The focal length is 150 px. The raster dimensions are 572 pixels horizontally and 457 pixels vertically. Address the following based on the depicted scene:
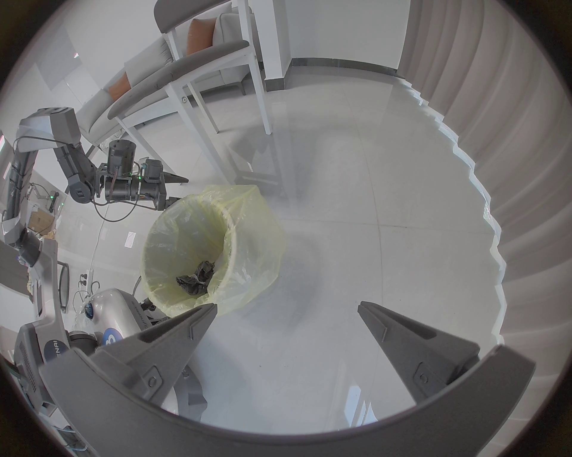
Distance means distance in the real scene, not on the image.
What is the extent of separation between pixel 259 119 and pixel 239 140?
0.203 m

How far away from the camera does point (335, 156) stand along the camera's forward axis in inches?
23.43

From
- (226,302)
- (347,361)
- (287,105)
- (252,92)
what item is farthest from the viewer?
(252,92)

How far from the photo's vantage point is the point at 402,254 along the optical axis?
1.385 feet

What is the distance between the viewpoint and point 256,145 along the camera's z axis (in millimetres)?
671

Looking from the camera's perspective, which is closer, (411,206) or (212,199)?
(212,199)

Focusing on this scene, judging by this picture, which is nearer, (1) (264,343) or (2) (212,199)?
(2) (212,199)

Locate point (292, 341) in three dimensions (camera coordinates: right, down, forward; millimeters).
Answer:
(18, 316, 376)

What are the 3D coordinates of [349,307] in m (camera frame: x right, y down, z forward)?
(0.184, 0.224, 0.392)

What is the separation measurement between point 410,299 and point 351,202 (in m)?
0.377

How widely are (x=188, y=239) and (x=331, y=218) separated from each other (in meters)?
0.422

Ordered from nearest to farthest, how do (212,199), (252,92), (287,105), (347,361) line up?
(212,199), (347,361), (287,105), (252,92)

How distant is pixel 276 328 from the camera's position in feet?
1.293

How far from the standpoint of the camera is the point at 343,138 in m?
0.634

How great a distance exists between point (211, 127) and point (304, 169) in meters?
0.699

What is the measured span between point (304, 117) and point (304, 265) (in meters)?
0.766

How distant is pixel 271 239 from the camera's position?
0.316m

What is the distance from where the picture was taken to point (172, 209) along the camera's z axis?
0.287m

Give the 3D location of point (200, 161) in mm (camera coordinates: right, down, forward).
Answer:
(-429, -345, 683)

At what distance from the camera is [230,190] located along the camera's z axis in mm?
289

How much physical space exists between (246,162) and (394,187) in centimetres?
62.5

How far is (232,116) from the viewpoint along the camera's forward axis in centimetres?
82.1
